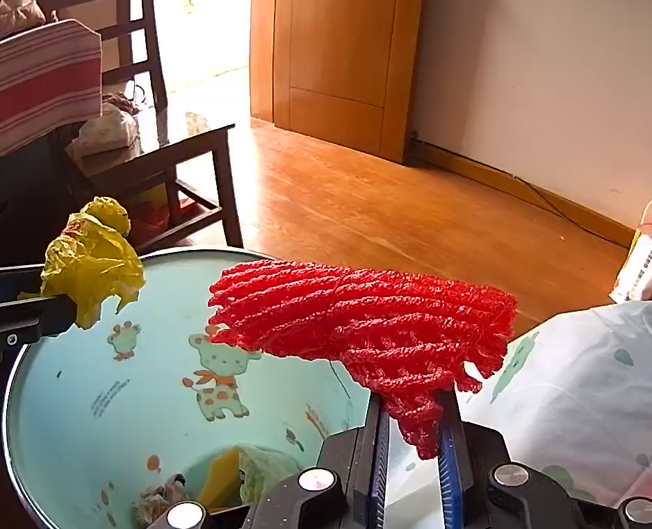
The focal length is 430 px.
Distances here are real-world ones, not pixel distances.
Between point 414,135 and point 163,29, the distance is 2.29 m.
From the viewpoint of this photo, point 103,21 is 1.28 m away.
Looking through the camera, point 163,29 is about 2.79 m away.
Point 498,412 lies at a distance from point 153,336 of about 0.25 m.
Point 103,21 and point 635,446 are 1.83 m apart.
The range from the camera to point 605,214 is 1.39 m.
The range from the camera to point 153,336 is 0.32 m.
